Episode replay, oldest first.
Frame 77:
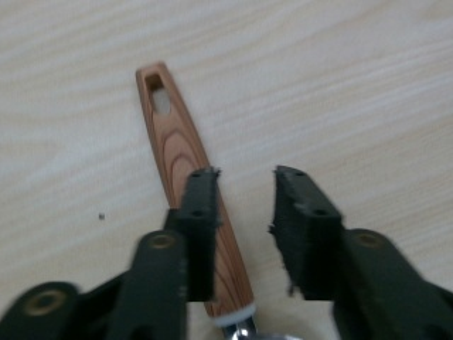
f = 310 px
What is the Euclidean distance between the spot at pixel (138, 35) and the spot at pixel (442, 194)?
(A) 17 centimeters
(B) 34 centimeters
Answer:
(A)
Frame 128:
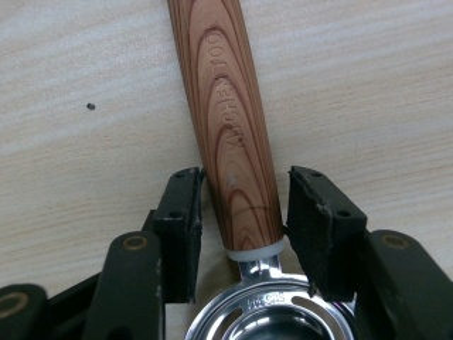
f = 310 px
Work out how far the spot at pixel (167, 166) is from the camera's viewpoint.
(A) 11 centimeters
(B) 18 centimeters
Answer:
(A)
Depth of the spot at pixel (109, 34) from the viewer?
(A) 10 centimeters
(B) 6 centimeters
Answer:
(A)
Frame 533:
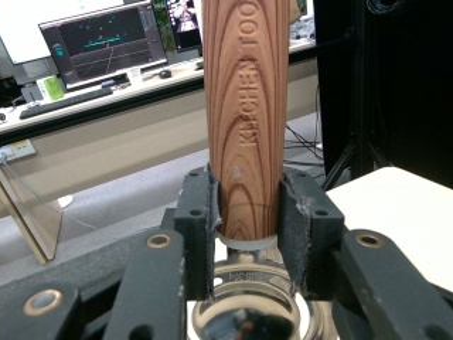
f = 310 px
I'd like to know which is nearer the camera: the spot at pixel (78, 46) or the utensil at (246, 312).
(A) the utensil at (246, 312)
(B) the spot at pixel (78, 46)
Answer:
(A)
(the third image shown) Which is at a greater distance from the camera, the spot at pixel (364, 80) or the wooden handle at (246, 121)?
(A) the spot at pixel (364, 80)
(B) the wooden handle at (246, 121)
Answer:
(A)
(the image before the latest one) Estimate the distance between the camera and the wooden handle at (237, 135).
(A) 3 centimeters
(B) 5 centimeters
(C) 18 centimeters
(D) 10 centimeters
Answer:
(D)
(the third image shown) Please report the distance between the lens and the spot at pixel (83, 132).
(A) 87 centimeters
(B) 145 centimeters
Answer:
(B)
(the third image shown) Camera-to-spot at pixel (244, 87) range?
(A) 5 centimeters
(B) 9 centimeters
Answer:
(B)
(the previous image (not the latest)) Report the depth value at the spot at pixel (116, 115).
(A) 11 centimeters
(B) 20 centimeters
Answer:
(A)
